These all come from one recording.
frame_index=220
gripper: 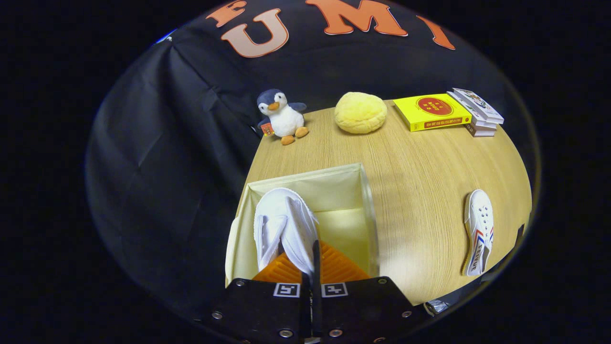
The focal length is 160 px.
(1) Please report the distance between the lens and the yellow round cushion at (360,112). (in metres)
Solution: The camera sees the yellow round cushion at (360,112) at a depth of 0.383 m.
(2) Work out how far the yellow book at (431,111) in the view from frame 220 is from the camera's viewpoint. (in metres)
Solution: The distance from the camera to the yellow book at (431,111) in the view from frame 220 is 0.353 m.
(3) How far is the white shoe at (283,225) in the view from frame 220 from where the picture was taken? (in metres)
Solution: The camera sees the white shoe at (283,225) in the view from frame 220 at a depth of 0.123 m.
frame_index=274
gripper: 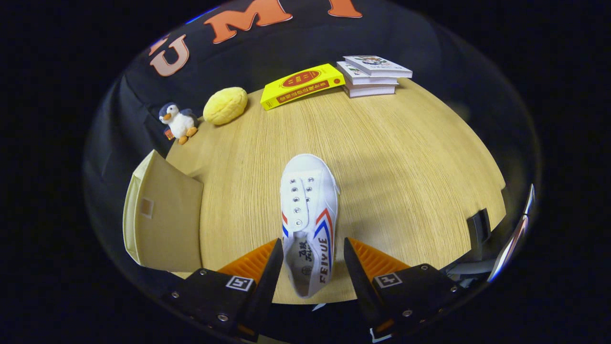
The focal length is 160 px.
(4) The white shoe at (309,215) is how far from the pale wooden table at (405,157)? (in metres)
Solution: The pale wooden table at (405,157) and the white shoe at (309,215) are 0.222 m apart.
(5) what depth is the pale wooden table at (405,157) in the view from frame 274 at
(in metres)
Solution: Looking through the camera, the pale wooden table at (405,157) in the view from frame 274 is about 0.262 m away.
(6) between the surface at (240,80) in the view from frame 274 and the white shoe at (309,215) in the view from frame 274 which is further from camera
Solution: Seen from the camera, of the surface at (240,80) in the view from frame 274 and the white shoe at (309,215) in the view from frame 274 the further one is the surface at (240,80) in the view from frame 274.
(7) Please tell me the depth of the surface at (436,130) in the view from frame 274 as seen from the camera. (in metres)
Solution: As far as I can tell, the surface at (436,130) in the view from frame 274 is 0.276 m from the camera.
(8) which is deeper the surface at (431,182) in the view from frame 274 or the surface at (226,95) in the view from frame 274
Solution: Between the surface at (431,182) in the view from frame 274 and the surface at (226,95) in the view from frame 274, the object deeper in the scene is the surface at (226,95) in the view from frame 274.
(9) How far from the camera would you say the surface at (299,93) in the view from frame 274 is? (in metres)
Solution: Along the camera's viewing axis, the surface at (299,93) in the view from frame 274 is 0.391 m out.
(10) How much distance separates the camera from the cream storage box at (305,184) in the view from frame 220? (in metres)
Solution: Seen from the camera, the cream storage box at (305,184) in the view from frame 220 lies at a depth of 0.234 m.
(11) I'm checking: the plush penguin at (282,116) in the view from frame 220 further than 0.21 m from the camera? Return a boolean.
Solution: True
